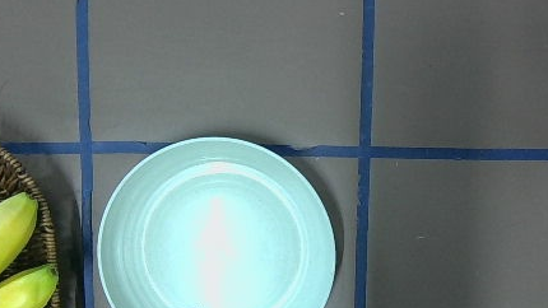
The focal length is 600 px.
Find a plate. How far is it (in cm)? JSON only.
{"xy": [216, 229], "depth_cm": 51.4}
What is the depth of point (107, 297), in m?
0.497
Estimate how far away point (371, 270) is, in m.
0.522
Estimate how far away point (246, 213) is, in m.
0.512
